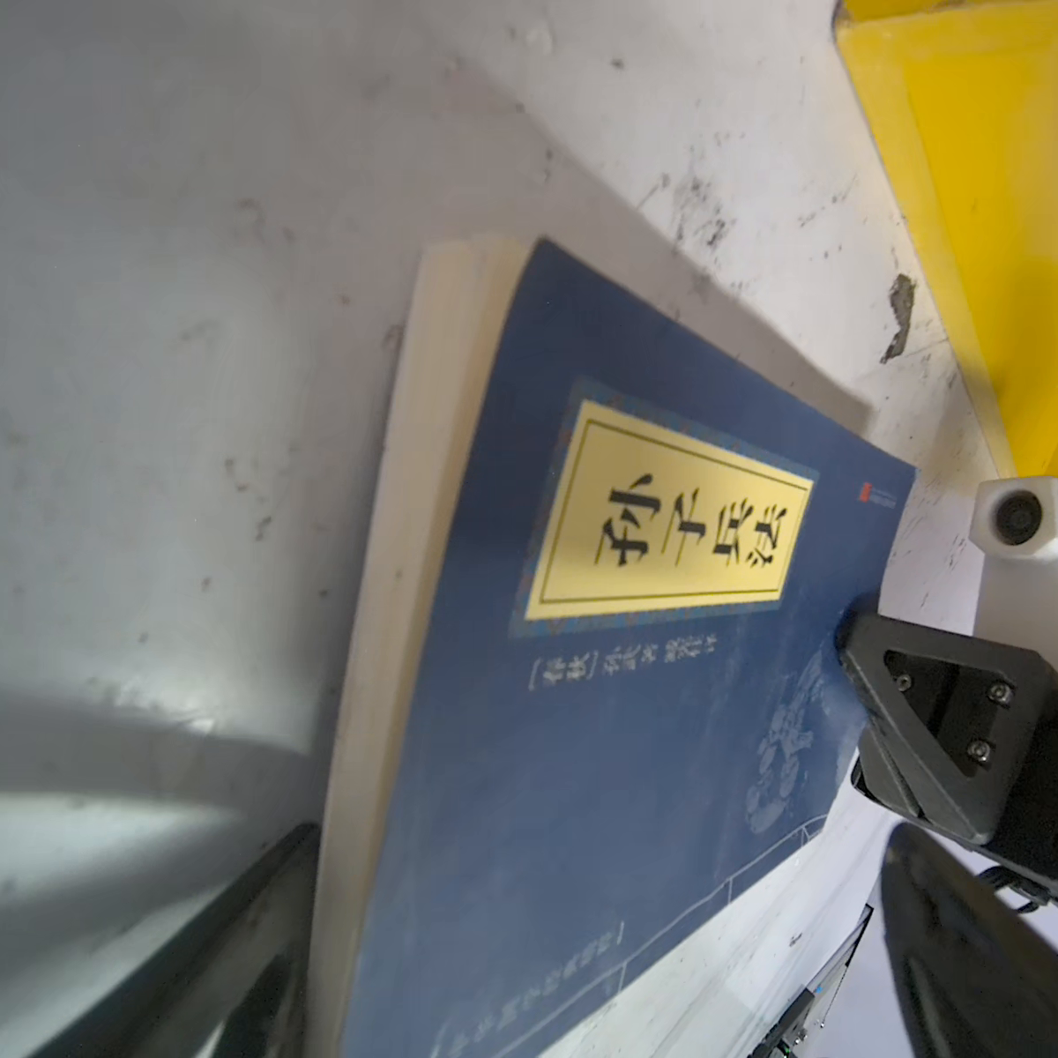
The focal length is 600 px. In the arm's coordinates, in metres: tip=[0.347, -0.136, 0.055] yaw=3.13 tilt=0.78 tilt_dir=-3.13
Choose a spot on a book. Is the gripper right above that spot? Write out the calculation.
Book: at (602, 714)
Going straight down, the gripper lands at: (538, 797)
Error right in the picture: about 0.017 m
Error up in the picture: about 0.006 m
Picture right, in the arm's axes = (cos(yaw), sin(yaw)) = (cos(3.13), sin(3.13)) = (-1.000, 0.012)
Picture up, in the arm's axes = (-sin(yaw), cos(yaw)) = (-0.012, -1.000)
Move = error right * picture right + error up * picture up = 0.017 * (-1.000, 0.012) + 0.006 * (-0.012, -1.000) = (-0.017, -0.006) m
Goal = tip + move = (0.347, -0.136) + (-0.017, -0.006) = (0.330, -0.142) m
Distance to move = sqrt((-0.017)^2 + (-0.006)^2) = 0.018 m
Lined up (within 0.02 m)? 0.018 < 0.02, so yes
